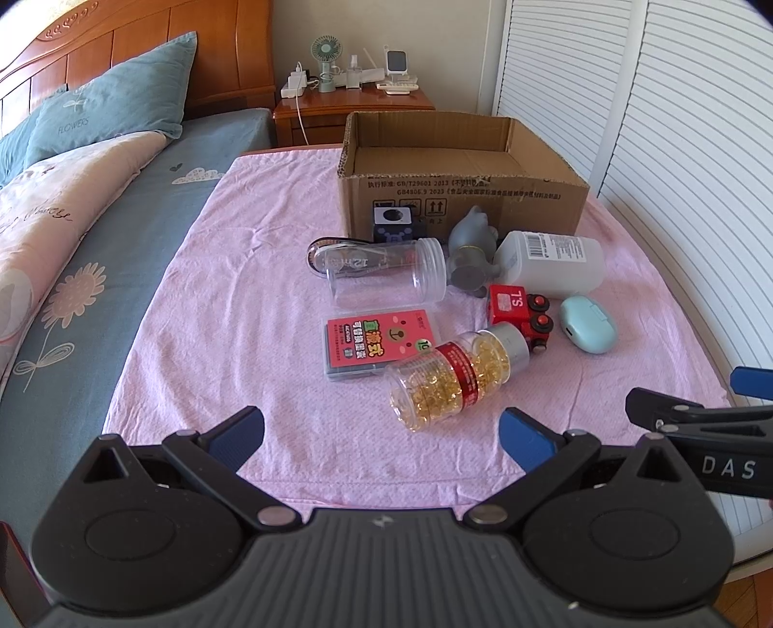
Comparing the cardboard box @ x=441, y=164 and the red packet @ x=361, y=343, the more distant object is the cardboard box.
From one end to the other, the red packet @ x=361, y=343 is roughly 80 mm.
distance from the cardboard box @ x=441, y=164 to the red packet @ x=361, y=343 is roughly 322 mm
